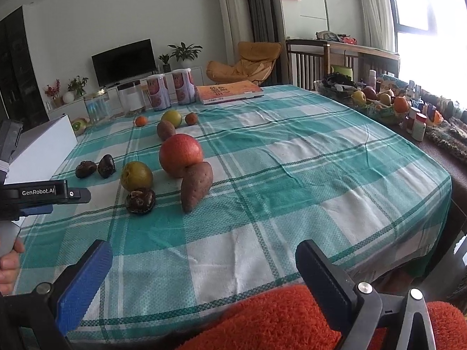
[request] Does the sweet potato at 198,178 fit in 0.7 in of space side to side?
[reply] No.
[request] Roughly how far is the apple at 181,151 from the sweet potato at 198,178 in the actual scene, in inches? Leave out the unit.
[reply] 2.2
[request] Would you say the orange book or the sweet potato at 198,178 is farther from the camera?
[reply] orange book
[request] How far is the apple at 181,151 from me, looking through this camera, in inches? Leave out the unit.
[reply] 12.2
